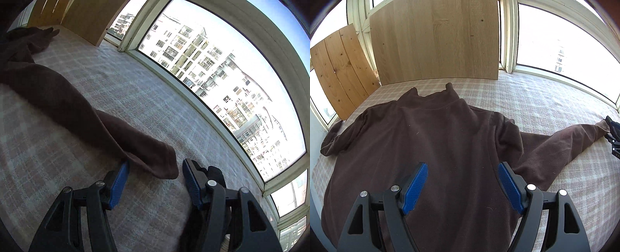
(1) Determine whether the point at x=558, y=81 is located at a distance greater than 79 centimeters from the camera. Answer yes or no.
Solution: No
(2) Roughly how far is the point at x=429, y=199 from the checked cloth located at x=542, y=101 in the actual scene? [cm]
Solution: 35.9 centimeters
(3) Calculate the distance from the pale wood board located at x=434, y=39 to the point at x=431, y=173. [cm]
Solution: 40.9 centimeters
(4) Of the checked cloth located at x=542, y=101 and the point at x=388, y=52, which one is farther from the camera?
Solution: The point at x=388, y=52
